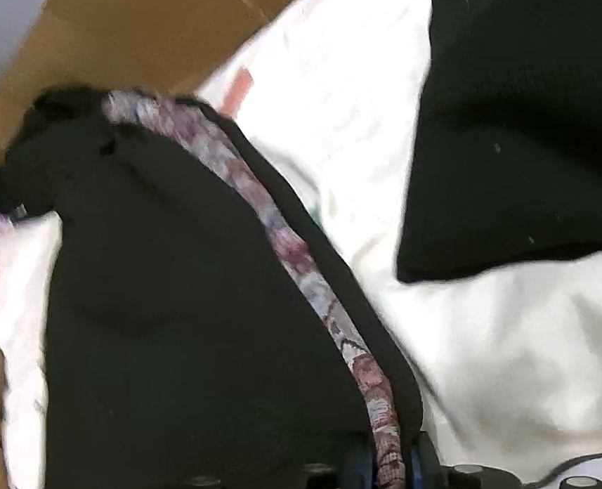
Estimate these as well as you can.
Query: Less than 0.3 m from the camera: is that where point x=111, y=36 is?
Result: no
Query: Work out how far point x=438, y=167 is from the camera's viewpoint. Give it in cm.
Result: roughly 18.9 cm
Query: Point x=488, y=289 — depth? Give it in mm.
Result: roughly 162 mm
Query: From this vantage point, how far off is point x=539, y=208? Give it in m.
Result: roughly 0.146 m
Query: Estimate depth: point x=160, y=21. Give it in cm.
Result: roughly 54.0 cm
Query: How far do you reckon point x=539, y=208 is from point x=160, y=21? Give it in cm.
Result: roughly 52.1 cm
